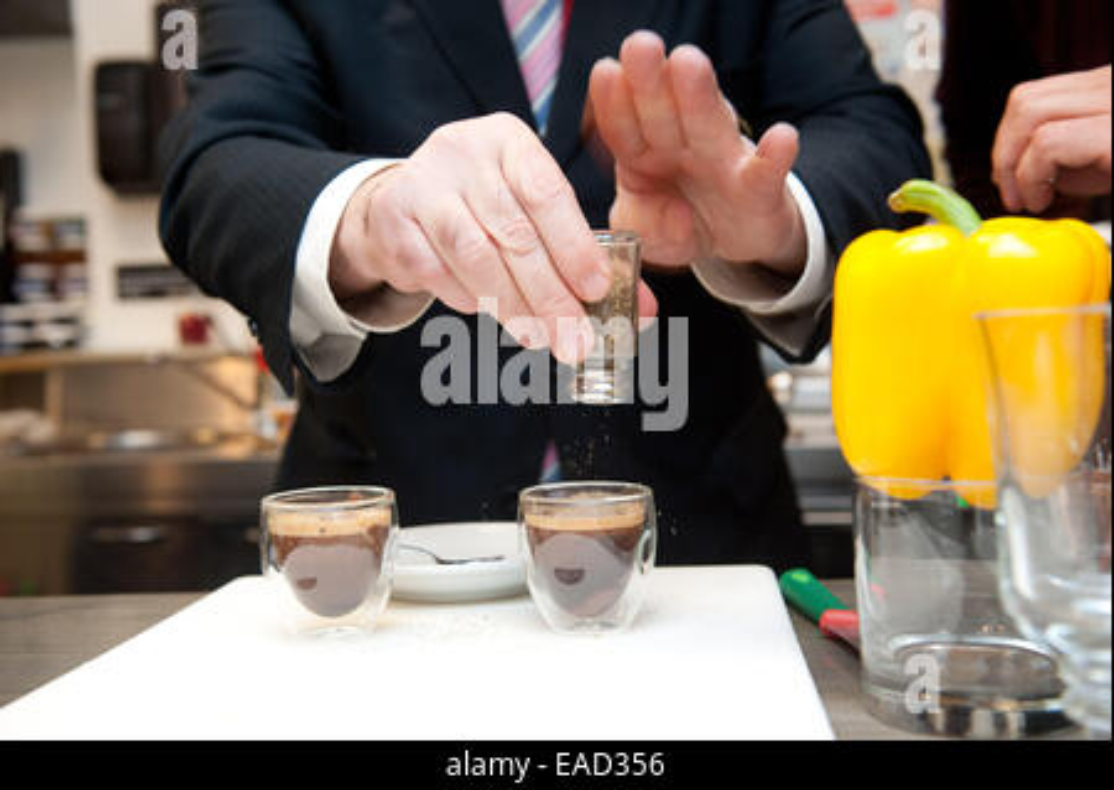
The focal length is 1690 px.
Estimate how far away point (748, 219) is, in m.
0.85
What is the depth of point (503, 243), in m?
0.75
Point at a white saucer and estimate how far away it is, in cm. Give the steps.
Pixel: (459, 575)
Opposite edges: (394, 568), (521, 558)
Size in the image = √((521 - 394)² + (568 - 558)²) = 127 px
Physical size ≈ 6.2 cm
Depth = focal length × physical size / size in the image = 1690 × 6.2 / 127 = 82.5 cm
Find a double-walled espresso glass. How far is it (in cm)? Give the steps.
Pixel: (587, 553)
Opposite edges: (585, 484), (590, 632)
Size in the image = √((590 - 585)² + (632 - 484)²) = 148 px
Physical size ≈ 6.8 cm
Depth = focal length × physical size / size in the image = 1690 × 6.8 / 148 = 77.6 cm
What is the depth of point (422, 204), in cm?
76.4
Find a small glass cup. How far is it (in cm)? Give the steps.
Pixel: (944, 617)
Opposite edges: (889, 481), (991, 736)
Size in the image = √((991 - 889)² + (736 - 481)²) = 275 px
Physical size ≈ 10.8 cm
Depth = focal length × physical size / size in the image = 1690 × 10.8 / 275 = 66.4 cm
